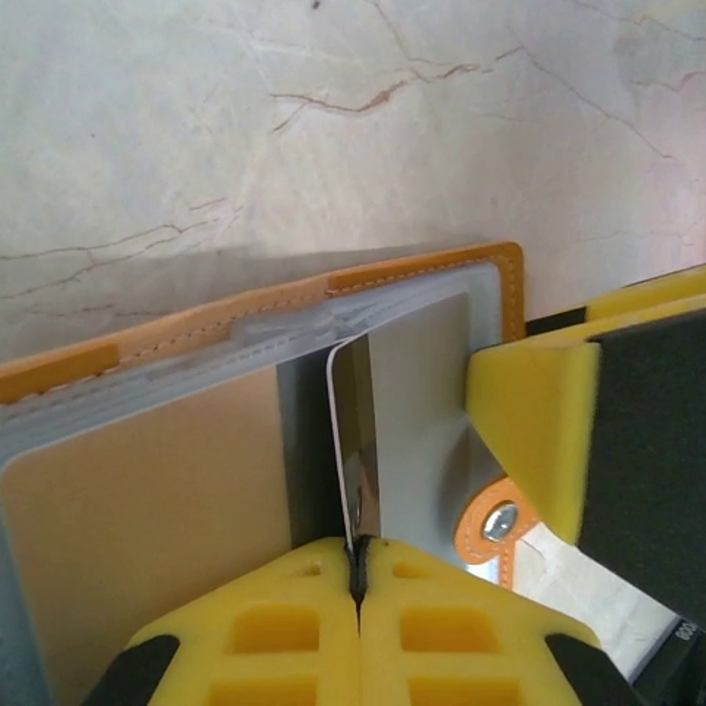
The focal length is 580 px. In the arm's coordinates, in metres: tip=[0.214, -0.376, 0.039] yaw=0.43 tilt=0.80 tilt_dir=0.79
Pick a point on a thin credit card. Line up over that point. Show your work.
Thin credit card: pixel (352, 428)
Spot straight below the gripper: (322, 551)
Gap right in the picture ~ 0.007 m
Gap up in the picture ~ 0.021 m
Picture right, in the arm's axes = (cos(yaw), sin(yaw)) = (cos(0.43), sin(0.43)) = (0.909, 0.417)
Picture up, in the arm's axes = (-sin(yaw), cos(yaw)) = (-0.417, 0.909)
Move = gap right * picture right + gap up * picture up = 0.007 * (0.909, 0.417) + 0.021 * (-0.417, 0.909) = (-0.002, 0.022) m
Goal = tip + move = (0.214, -0.376) + (-0.002, 0.022) = (0.212, -0.354) m
Length of the move = sqrt((-0.002)**2 + 0.022**2) = 0.022 m
Already lined up (within 0.02 m)? 0.022 >= 0.02, so no
